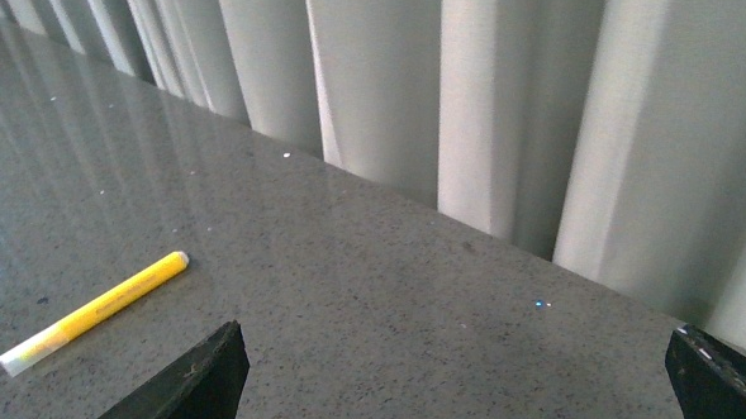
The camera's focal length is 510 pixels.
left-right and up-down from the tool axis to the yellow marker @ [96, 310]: 231 millimeters to the left, then 164 millimeters down
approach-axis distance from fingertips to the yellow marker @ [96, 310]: 204 millimeters
